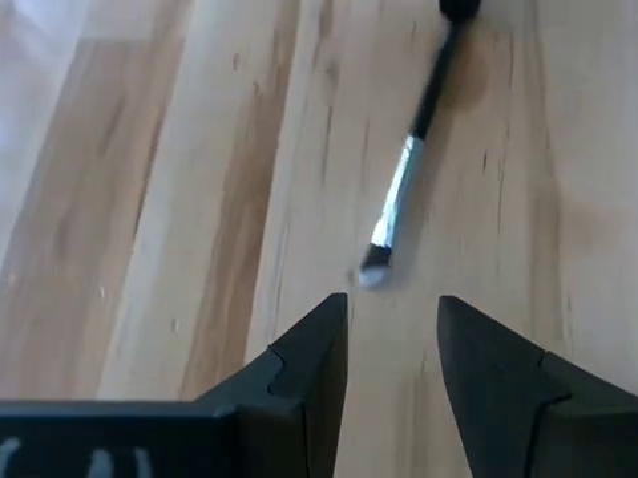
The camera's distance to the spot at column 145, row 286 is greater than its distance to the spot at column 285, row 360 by 80 millimetres.
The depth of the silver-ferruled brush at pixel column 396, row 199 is 148 millimetres.
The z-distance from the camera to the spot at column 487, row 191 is 144 millimetres.
